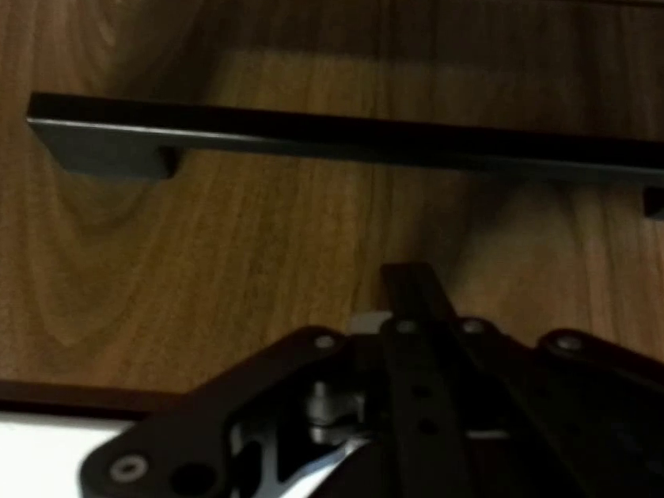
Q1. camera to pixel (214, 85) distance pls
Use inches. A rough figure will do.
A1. Depth: 8 inches.

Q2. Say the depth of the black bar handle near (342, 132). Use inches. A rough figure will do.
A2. Close to 6 inches.

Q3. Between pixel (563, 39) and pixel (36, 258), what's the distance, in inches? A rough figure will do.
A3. I'd say 8 inches.

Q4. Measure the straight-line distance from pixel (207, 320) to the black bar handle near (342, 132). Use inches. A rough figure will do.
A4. About 3 inches, straight-line.

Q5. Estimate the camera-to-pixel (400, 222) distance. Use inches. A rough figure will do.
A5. The depth is 7 inches.

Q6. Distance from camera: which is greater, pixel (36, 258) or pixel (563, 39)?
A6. Looks like pixel (563, 39).

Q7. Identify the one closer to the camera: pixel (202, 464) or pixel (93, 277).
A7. Going with pixel (202, 464).

